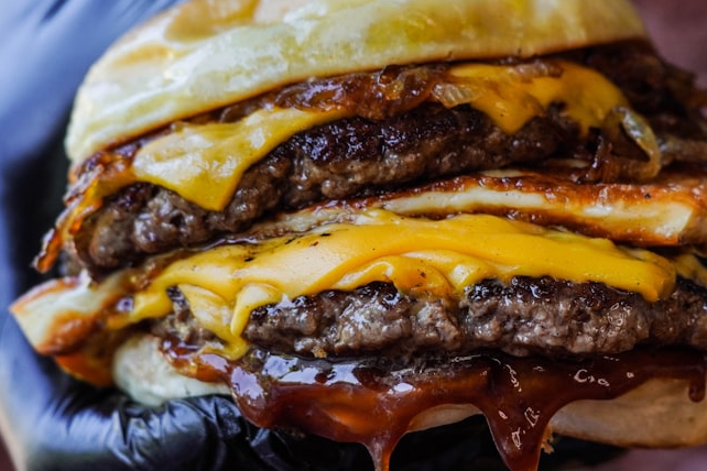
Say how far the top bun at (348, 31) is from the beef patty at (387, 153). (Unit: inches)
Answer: ~0.8 in
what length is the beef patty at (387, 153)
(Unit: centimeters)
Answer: ~10.5 cm
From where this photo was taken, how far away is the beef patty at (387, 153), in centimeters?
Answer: ~26.3 cm
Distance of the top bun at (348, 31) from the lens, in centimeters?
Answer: ~26.2 cm
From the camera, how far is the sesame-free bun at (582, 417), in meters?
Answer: ~0.273 m
